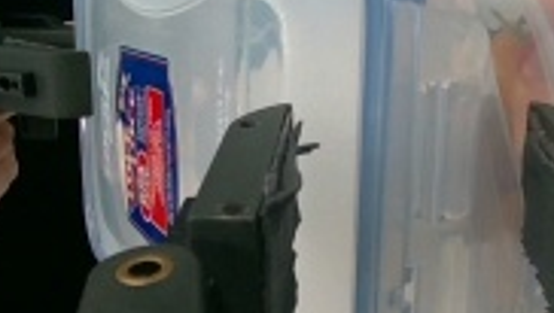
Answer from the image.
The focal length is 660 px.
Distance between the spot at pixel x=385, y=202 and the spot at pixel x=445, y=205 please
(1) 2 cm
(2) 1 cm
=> 2
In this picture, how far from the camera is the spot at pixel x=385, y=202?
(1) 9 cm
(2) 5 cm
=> 1
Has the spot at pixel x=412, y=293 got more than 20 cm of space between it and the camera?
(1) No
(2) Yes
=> 1
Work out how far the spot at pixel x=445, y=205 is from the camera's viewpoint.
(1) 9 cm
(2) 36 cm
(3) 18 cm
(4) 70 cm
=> 1
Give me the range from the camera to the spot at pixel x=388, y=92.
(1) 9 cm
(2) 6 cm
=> 1
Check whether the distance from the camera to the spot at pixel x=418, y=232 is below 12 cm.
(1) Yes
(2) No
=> 1
